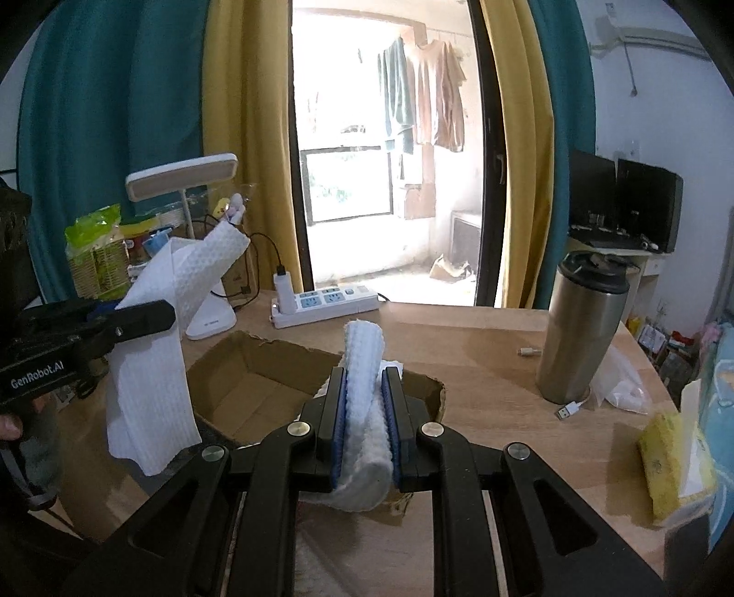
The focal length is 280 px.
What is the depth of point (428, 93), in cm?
134.6
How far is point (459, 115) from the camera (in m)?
1.28
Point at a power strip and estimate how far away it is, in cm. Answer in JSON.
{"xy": [326, 306], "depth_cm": 47.9}
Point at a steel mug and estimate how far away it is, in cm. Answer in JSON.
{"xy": [583, 331], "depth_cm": 21.5}
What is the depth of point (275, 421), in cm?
28.4
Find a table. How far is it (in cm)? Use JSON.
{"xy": [482, 340], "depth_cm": 39.7}
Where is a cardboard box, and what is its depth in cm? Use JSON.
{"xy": [257, 372], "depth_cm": 35.2}
